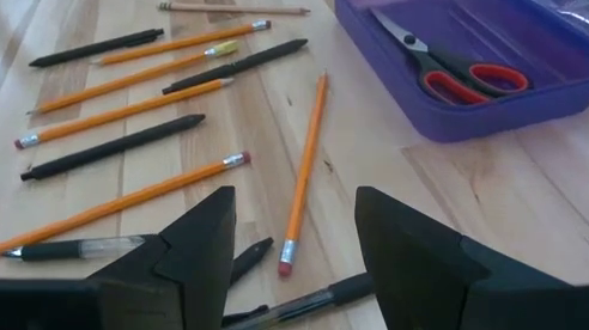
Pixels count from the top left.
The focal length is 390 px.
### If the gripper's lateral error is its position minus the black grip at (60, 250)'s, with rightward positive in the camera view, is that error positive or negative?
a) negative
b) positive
b

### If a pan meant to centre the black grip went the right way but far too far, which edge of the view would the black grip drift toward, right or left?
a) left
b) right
b

